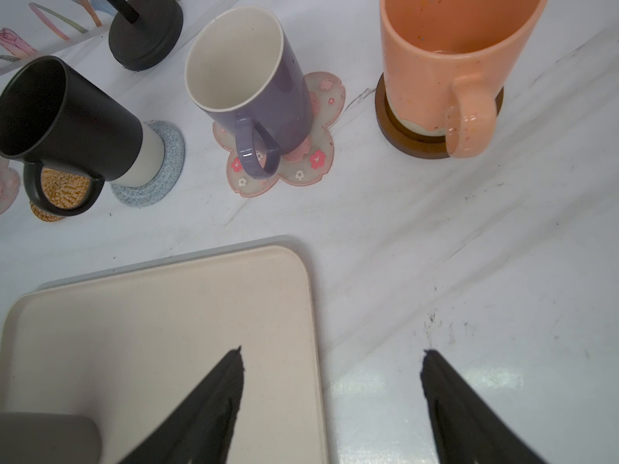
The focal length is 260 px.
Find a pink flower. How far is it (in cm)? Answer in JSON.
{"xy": [318, 157], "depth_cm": 26.2}
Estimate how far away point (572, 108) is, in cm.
21.4
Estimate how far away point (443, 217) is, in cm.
22.2
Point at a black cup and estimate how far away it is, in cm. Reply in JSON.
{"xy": [60, 126], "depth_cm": 20.8}
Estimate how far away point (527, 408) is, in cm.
18.3
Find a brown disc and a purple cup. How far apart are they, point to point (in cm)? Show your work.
Brown disc: pixel (419, 145), depth ≈ 22.9 cm
Purple cup: pixel (241, 55), depth ≈ 23.1 cm
Gap across the image ≈ 17.5 cm
Depth gap = 23.1 − 22.9 = 0.2 cm
Distance = √(gap across the image² + depth gap²) = √(17.5² + 0.2²) = 17.5 cm
